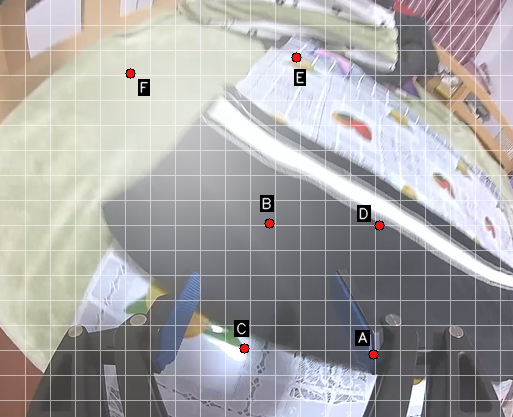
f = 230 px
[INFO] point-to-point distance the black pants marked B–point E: 16.7 in
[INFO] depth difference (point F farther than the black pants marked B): 3.6 in
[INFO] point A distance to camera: 2.3 in
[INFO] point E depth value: 17.0 in
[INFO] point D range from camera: 9.3 in
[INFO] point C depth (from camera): 5.9 in
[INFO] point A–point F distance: 17.0 in
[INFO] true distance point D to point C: 7.5 in
